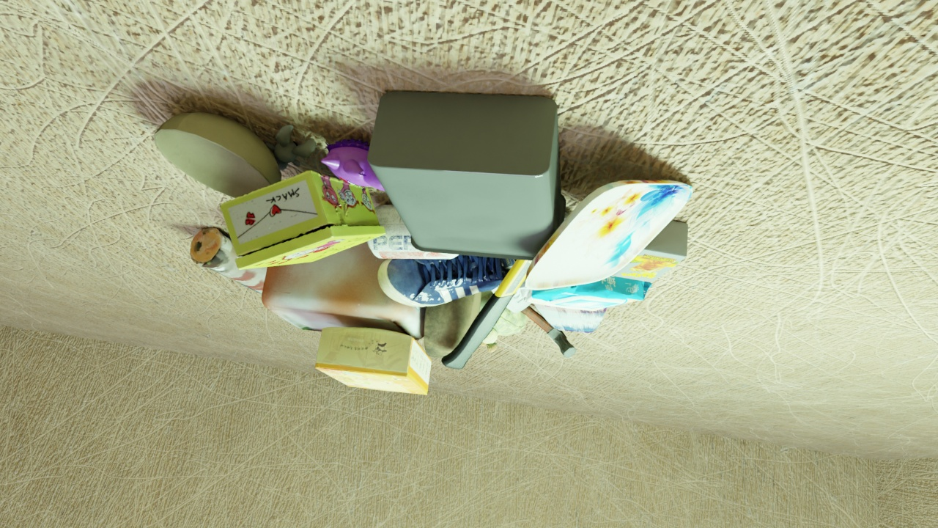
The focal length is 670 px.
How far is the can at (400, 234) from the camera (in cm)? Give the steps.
Opposite edges: (378, 206), (449, 259)
Physical size ≈ 12.6 cm
Apparent size = sqrt((449 - 378)^2 + (259 - 206)^2) = 89 px
Depth = focal length * physical size / apparent size = 670 * 12.6 / 89 = 94.9 cm
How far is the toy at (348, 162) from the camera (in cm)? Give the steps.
Opposite edges: (321, 162), (382, 185)
Physical size ≈ 7.7 cm
Apparent size = sqrt((382 - 321)^2 + (185 - 162)^2) = 65 px
Depth = focal length * physical size / apparent size = 670 * 7.7 / 65 = 79.4 cm
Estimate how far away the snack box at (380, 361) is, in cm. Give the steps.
Opposite edges: (317, 352), (430, 366)
Physical size ≈ 18.6 cm
Apparent size = sqrt((430 - 317)^2 + (366 - 352)^2) = 114 px
Depth = focal length * physical size / apparent size = 670 * 18.6 / 114 = 109.3 cm
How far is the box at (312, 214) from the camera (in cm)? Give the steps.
Opposite edges: (233, 245), (370, 194)
Physical size ≈ 18.2 cm
Apparent size = sqrt((370 - 233)^2 + (245 - 194)^2) = 146 px
Depth = focal length * physical size / apparent size = 670 * 18.2 / 146 = 83.5 cm
